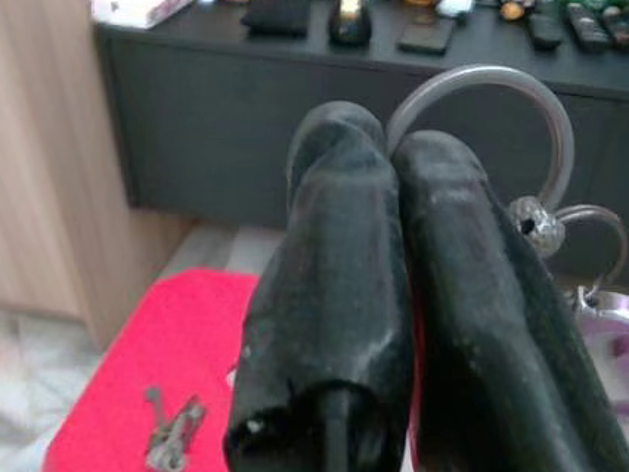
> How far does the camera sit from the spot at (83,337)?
Roughly 118.9 centimeters.
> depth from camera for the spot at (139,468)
Roughly 48.7 centimeters.
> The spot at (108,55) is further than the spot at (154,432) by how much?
Roughly 44.7 centimeters.
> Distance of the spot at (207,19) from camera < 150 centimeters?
Yep.
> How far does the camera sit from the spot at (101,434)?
Roughly 51.2 centimeters.
